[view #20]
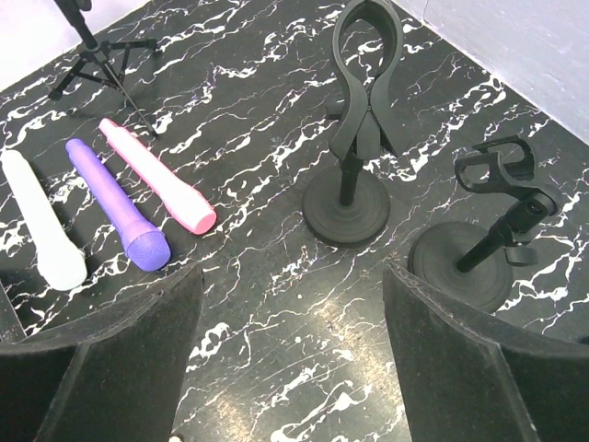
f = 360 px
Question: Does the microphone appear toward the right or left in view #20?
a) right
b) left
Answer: b

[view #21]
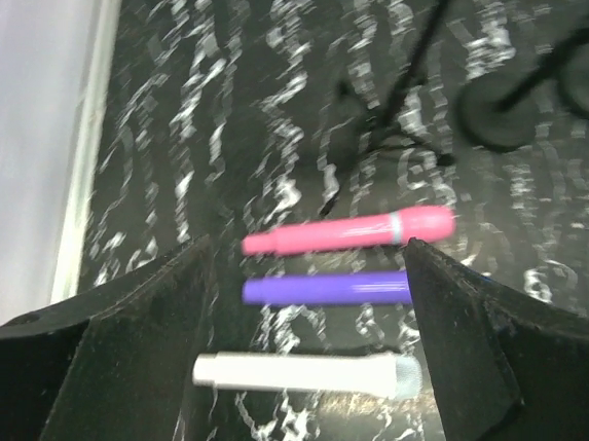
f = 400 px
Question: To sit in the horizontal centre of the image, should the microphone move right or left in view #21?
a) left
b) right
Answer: a

